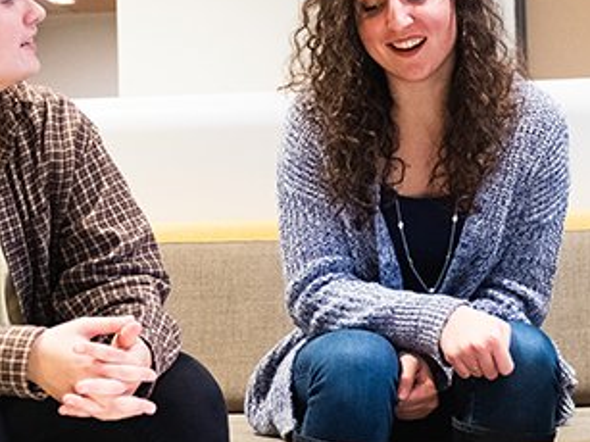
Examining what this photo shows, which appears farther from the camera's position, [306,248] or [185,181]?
[185,181]

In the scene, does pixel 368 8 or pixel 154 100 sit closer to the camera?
pixel 368 8

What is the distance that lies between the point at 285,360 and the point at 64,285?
341mm

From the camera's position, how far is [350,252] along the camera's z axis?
2.51m

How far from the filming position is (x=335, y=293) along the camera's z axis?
2384 millimetres

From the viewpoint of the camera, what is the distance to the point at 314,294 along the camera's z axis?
2414mm

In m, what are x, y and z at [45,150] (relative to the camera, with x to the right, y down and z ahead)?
(-0.36, -0.10, 2.40)

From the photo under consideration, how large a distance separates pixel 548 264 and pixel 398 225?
24 cm

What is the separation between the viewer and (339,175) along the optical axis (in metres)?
2.49

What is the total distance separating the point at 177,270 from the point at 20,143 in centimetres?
61

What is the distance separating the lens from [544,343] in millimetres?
2232

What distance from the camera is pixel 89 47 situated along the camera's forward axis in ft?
46.4

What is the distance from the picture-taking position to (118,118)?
331 centimetres

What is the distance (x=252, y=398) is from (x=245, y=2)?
300 centimetres

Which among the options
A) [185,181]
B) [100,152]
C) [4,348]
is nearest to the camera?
[4,348]

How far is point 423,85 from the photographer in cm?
258

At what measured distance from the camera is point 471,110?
8.29 ft

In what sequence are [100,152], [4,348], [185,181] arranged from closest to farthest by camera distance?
[4,348]
[100,152]
[185,181]

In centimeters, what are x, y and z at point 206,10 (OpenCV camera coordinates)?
(-29, -69, 537)

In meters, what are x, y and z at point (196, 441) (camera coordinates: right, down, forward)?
(-0.13, 0.29, 2.17)

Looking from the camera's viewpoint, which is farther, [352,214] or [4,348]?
[352,214]

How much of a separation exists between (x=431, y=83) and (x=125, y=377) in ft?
2.73

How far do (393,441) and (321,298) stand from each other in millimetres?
235
